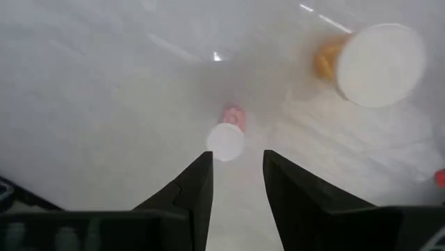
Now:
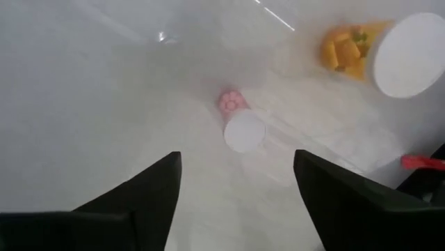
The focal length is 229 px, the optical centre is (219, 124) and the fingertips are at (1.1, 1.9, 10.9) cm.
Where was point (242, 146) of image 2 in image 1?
[224, 154]
